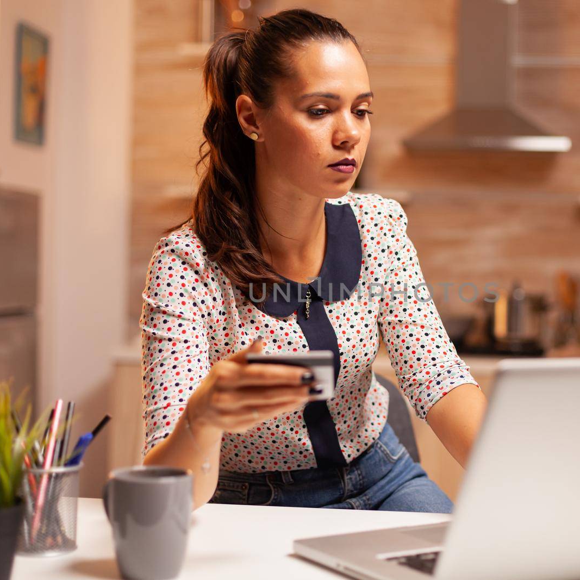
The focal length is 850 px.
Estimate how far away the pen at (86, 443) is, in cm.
92.7
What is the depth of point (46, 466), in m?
0.872
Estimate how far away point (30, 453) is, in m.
0.851
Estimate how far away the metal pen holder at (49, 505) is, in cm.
85.4
